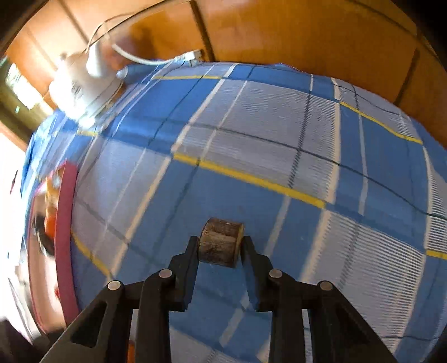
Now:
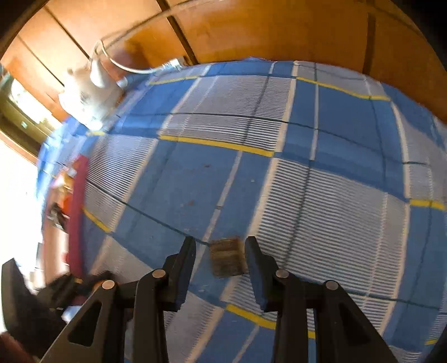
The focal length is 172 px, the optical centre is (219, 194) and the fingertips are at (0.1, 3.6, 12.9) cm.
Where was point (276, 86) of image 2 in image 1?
[320, 110]
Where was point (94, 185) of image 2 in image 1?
[85, 207]
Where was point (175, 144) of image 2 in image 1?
[195, 170]
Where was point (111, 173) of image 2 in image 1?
[107, 195]
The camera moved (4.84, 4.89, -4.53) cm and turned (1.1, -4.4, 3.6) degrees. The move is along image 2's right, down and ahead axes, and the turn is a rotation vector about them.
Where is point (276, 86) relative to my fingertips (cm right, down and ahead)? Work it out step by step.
In image 1: (320, 110)
Lens distortion: too large to triangulate
Depth by eye: about 20.8 cm
Right of the camera: about 8.4 cm
Down from the camera: about -16.0 cm
From the fingertips = (right, down, depth) - fingertips = (8.4, -16.0, 20.8) - (0.1, 3.6, 12.9) = (8.3, -19.6, 7.9) cm
Would the fingertips close on that exact spot? no
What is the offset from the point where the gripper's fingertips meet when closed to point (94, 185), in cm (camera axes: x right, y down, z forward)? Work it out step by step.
In image 1: (85, 207)
Lens distortion: too large to triangulate
Depth by eye: about 24.8 cm
Right of the camera: about -22.5 cm
Down from the camera: about -1.6 cm
From the fingertips = (right, down, depth) - fingertips = (-22.5, -1.6, 24.8) - (0.1, 3.6, 12.9) = (-22.6, -5.2, 11.9) cm
Would the fingertips close on that exact spot? no
